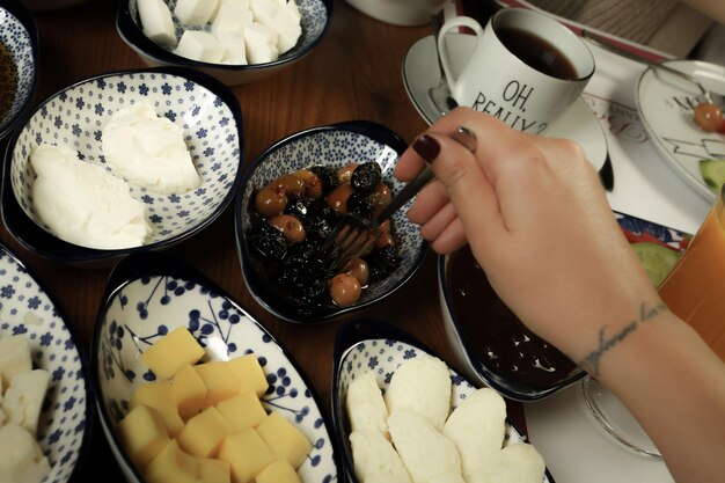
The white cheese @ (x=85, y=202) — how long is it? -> 3 inches
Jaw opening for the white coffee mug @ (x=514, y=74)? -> 3 inches
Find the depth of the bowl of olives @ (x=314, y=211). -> 22 inches
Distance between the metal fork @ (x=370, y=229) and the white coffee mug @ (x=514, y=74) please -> 6 inches
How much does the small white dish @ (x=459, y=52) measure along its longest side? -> 7 inches
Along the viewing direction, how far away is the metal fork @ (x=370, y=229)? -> 22 inches
